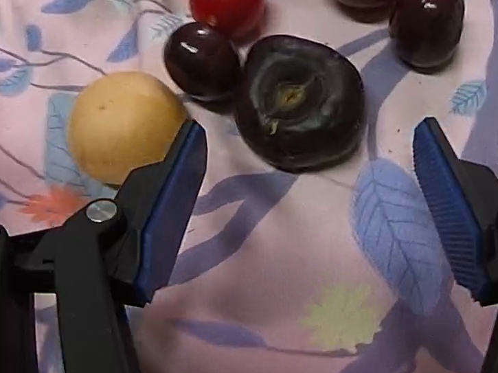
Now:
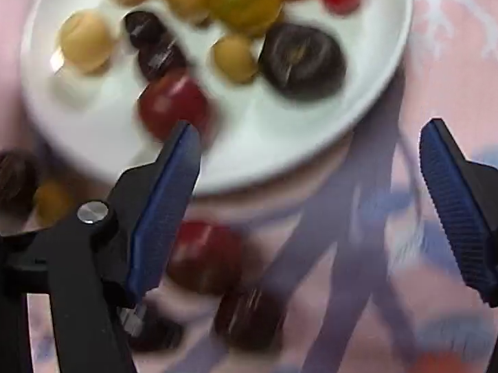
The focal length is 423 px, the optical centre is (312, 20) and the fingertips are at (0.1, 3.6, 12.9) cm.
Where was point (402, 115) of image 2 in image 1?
out of view
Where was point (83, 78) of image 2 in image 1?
out of view
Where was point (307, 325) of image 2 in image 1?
[478, 42]
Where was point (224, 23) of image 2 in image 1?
out of view
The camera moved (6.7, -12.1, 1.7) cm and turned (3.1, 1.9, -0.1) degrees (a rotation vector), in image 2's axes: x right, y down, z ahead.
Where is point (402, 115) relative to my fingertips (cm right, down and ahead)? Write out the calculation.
Match in image 1: out of view, so can't triangulate
Estimated depth ≈ 22.1 cm
Right of the camera ≈ 4.9 cm
Down from the camera ≈ 5.1 cm
Offset = (right, down, depth) − fingertips = (4.9, 5.1, 22.1) − (0.1, 3.6, 12.9) = (4.8, 1.5, 9.2) cm
If I closed now, would that point be between the fingertips? no
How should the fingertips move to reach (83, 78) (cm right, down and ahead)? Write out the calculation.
Match in image 1: out of view, so can't triangulate
Estimated depth ≈ 24.4 cm
Right of the camera ≈ -14.9 cm
Down from the camera ≈ 3.8 cm
Offset = (right, down, depth) − fingertips = (-14.9, 3.8, 24.4) − (0.1, 3.6, 12.9) = (-15.0, 0.2, 11.5) cm
If I closed now, would that point be between the fingertips? no
